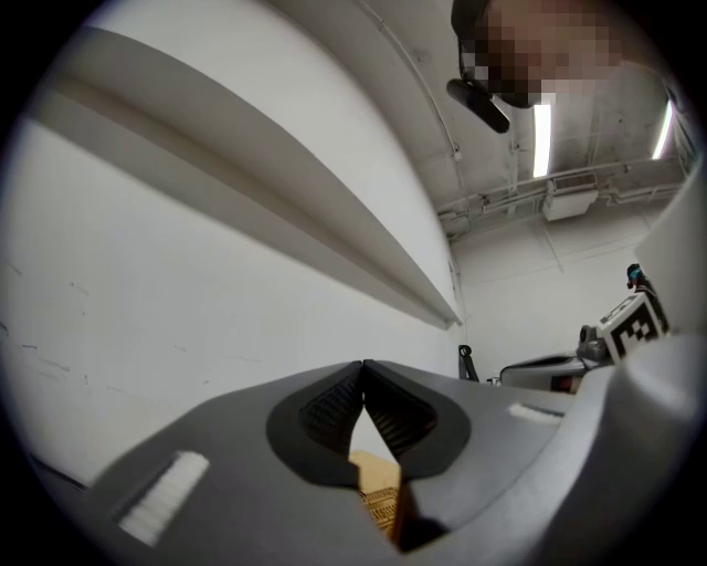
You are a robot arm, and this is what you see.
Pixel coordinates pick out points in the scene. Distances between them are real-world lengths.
Operator: distance from point (444, 347) to point (282, 268)? Tell me briefly.
Robot: Around 1.947 m, point to point.
Operator: Can you tell how far point (401, 290) is from the camera? Tell me briefly.
Robot: Estimated at 0.965 m.
Operator: How far is point (284, 187) away from point (440, 329)? Answer in a sentence.
Robot: It's about 1.848 m.
Operator: Which of point (284, 187) and point (440, 329) is the camera farther from? Answer in a sentence.
Robot: My answer is point (440, 329).
Operator: Looking at this photo, what's the depth of point (282, 268)? Tell me briefly.
Robot: Approximately 0.388 m.
